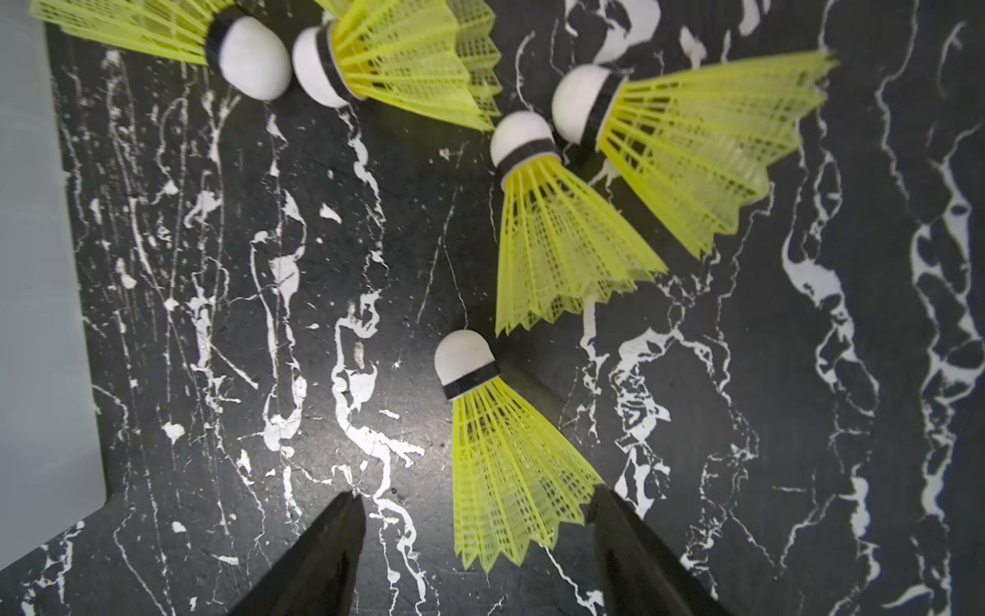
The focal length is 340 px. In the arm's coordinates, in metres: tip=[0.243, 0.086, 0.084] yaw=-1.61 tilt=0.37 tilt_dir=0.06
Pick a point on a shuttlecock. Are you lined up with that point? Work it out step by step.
Shuttlecock: at (525, 482)
Going straight down, the gripper lands at: (485, 430)
Gap right in the image ≈ 0.016 m
Gap up in the image ≈ -0.013 m
Image right, in the arm's axes = (cos(yaw), sin(yaw)) = (cos(-1.61), sin(-1.61)) = (-0.039, -0.999)
Image up, in the arm's axes = (-sin(yaw), cos(yaw)) = (0.999, -0.039)
Move = gap right × image right + gap up × image up = 0.016 × (-0.039, -0.999) + (-0.013) × (0.999, -0.039) = (-0.014, -0.015) m
New position = tip + move = (0.243, 0.086) + (-0.014, -0.015) = (0.229, 0.071) m
Length of the move = √((-0.014)² + (-0.015)²) = 0.021 m
Lined up (within 0.02 m)? 0.021 ≥ 0.02, so no
